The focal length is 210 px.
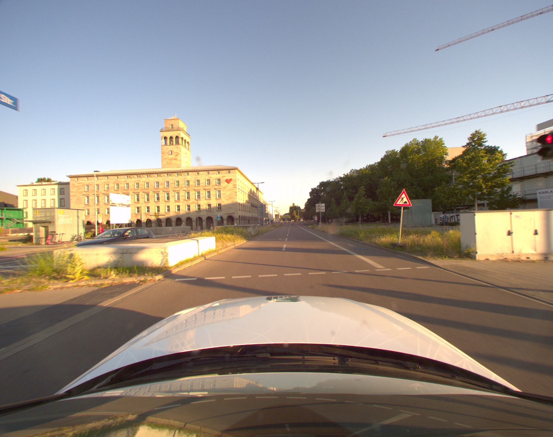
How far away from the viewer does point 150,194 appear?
230 feet

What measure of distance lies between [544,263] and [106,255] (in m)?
14.2

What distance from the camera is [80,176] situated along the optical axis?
233 feet

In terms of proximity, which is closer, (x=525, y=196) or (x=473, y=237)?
(x=473, y=237)

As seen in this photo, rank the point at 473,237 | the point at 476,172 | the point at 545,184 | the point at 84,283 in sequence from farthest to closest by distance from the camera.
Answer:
the point at 545,184, the point at 476,172, the point at 473,237, the point at 84,283

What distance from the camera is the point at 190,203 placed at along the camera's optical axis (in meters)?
69.6

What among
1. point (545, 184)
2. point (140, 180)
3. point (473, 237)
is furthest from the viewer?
point (140, 180)

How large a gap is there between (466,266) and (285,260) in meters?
5.82

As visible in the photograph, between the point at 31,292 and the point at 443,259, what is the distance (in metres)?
12.0

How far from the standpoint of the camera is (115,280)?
17.6 feet

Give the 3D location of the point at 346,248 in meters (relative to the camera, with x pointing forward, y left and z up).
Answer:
(11.68, -3.71, -1.74)

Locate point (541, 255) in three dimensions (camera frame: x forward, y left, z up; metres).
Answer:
(7.20, -9.09, -1.33)

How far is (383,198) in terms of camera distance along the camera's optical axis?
20.0 meters

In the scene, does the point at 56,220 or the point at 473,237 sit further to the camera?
the point at 56,220

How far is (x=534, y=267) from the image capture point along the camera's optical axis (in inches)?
246

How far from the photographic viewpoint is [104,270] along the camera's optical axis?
6421 mm

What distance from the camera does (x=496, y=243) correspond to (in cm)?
724

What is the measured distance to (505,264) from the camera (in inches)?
266

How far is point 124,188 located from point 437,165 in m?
99.9

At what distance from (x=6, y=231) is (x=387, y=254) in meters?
95.1

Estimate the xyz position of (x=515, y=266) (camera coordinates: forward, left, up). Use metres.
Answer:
(6.51, -7.40, -1.52)

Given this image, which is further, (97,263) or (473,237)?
(473,237)

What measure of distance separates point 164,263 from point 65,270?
272 centimetres
